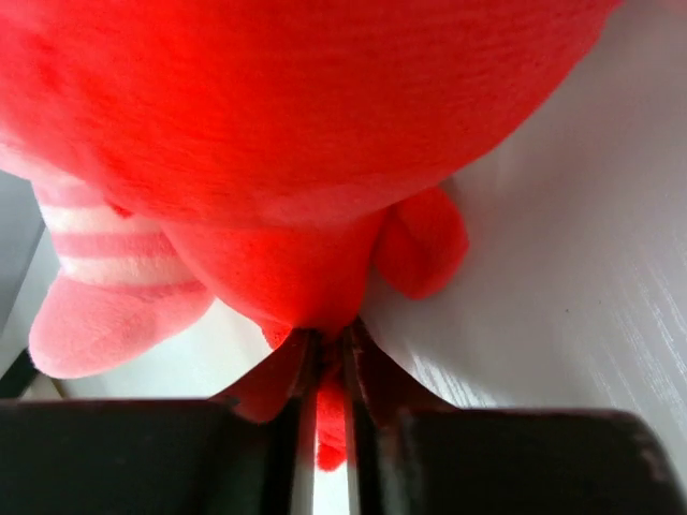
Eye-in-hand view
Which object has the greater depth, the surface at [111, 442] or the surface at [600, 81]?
surface at [600, 81]
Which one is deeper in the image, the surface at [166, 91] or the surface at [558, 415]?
surface at [166, 91]
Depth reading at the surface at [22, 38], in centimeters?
6.6
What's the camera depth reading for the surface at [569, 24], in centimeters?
6.8
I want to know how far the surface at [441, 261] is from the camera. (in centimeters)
11.6
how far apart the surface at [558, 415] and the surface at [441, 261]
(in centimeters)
8.4
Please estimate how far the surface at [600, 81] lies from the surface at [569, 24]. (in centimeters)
3.5
